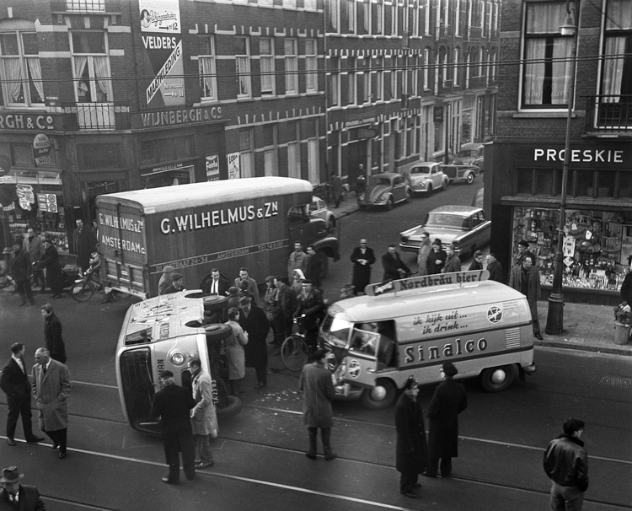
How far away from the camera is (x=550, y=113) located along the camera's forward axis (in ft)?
58.7

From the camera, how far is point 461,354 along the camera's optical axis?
1234cm

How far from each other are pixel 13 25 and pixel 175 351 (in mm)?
17491

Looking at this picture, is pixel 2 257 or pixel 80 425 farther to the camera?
pixel 2 257

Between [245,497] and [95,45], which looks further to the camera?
[95,45]

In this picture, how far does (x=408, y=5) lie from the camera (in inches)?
1515

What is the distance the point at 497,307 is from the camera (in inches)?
492

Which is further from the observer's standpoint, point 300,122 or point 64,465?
point 300,122

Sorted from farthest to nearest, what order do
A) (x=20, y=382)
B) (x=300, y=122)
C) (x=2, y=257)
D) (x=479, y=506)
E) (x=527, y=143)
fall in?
(x=300, y=122)
(x=2, y=257)
(x=527, y=143)
(x=20, y=382)
(x=479, y=506)

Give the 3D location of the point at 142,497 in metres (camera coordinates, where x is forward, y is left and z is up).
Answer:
(9.37, 2.21, -3.08)

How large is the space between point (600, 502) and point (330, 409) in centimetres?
362

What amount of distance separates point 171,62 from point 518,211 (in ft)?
44.9

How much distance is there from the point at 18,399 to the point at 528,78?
539 inches

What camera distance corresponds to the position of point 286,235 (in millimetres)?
19906

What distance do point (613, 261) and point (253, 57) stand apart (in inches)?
650

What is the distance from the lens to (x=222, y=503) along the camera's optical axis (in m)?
9.16

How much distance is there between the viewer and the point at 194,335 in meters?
11.0

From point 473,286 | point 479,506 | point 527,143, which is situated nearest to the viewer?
point 479,506

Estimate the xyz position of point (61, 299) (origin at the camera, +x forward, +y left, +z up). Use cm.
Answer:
(1967, 680, -118)

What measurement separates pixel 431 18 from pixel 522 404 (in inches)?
1279

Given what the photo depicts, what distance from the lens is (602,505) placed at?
29.5ft

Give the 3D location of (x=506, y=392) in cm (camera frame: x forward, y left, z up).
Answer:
(1280, -331, -238)

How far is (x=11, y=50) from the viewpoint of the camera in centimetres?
2408
